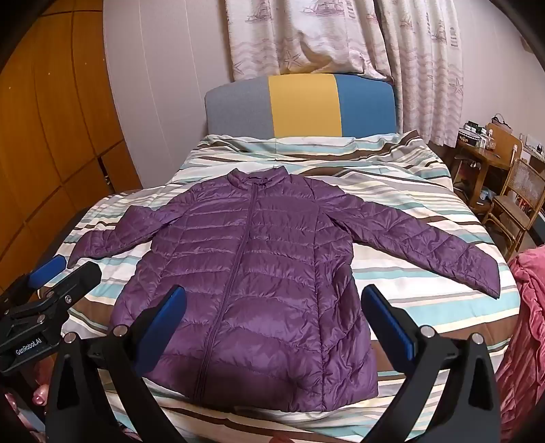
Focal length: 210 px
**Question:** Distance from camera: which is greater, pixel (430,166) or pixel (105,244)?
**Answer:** pixel (430,166)

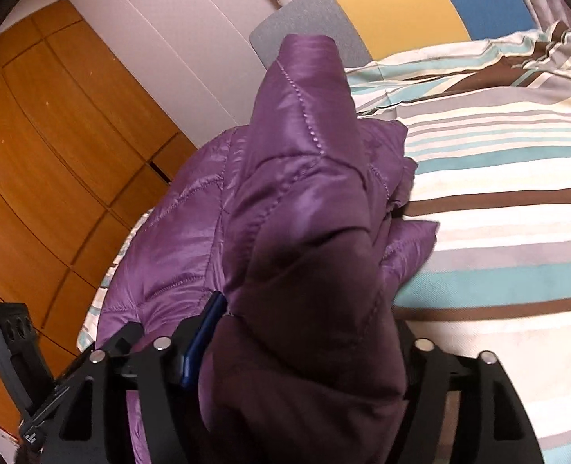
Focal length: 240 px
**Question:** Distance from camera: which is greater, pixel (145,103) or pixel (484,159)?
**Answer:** pixel (145,103)

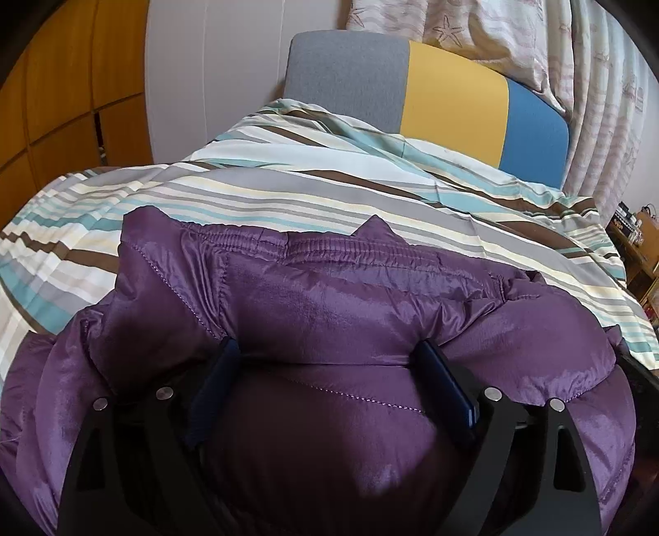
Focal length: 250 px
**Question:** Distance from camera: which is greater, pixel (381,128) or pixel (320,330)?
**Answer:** pixel (381,128)

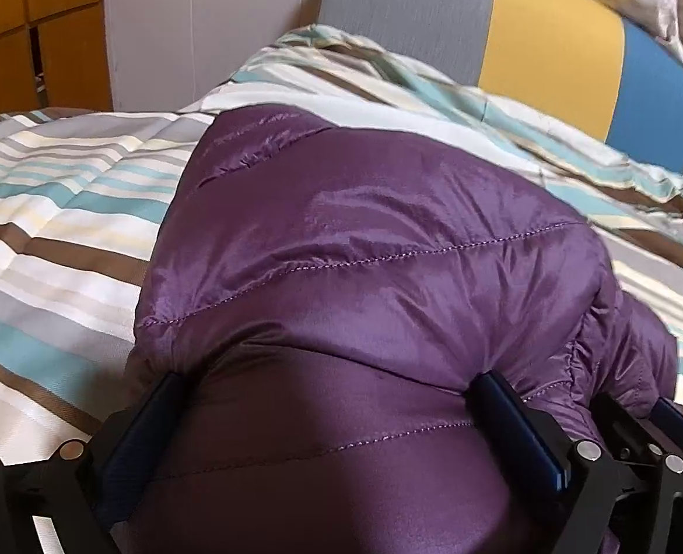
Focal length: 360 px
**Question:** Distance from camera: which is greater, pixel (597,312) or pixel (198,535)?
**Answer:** pixel (597,312)

